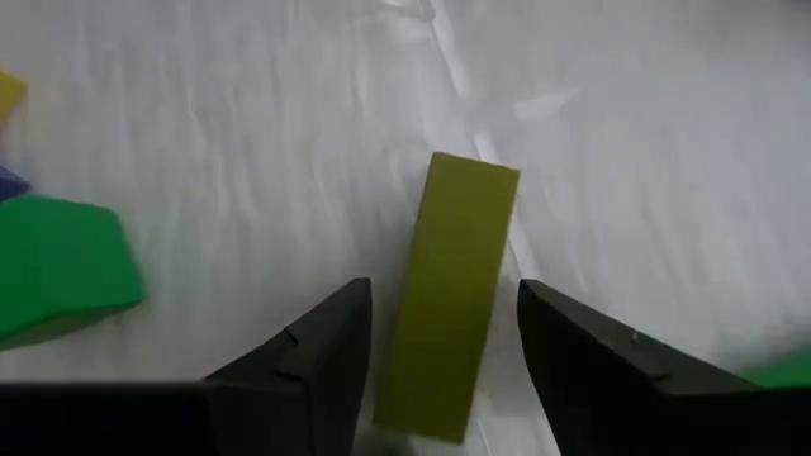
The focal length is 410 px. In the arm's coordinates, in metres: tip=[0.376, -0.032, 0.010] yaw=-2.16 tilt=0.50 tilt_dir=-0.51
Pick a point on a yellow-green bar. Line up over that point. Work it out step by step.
Yellow-green bar: at (450, 298)
Spot straight below the gripper: (445, 297)
Error right in the image ≈ 0.001 m
Error up in the image ≈ 0.000 m
Image right, in the arm's axes = (cos(yaw), sin(yaw)) = (cos(-2.16), sin(-2.16)) = (-0.556, -0.831)
Image up, in the arm's axes = (-sin(yaw), cos(yaw)) = (0.831, -0.556)
Move = error right × image right + error up × image up = 0.001 × (-0.556, -0.831) + 0.000 × (0.831, -0.556) = (-0.001, -0.001) m
Target = tip + move = (0.376, -0.032) + (-0.001, -0.001) = (0.375, -0.033) m
Distance to move = √((-0.001)² + (-0.001)²) = 0.001 m
Lined up to begin with (within 0.02 m)? 0.001 < 0.02, so yes
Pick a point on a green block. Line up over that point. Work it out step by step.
Green block: at (63, 272)
Spot straight below the gripper: (445, 297)
Error right in the image ≈ -0.093 m
Error up in the image ≈ 0.006 m
Image right, in the arm's axes = (cos(yaw), sin(yaw)) = (cos(-2.16), sin(-2.16)) = (-0.556, -0.831)
Image up, in the arm's axes = (-sin(yaw), cos(yaw)) = (0.831, -0.556)
Move = error right × image right + error up × image up = -0.093 × (-0.556, -0.831) + 0.006 × (0.831, -0.556) = (0.057, 0.074) m
Target = tip + move = (0.376, -0.032) + (0.057, 0.074) = (0.433, 0.042) m
Distance to move = √(0.057² + 0.074²) = 0.093 m
Lined up to begin with (within 0.02 m)? 0.093 ≥ 0.02, so no
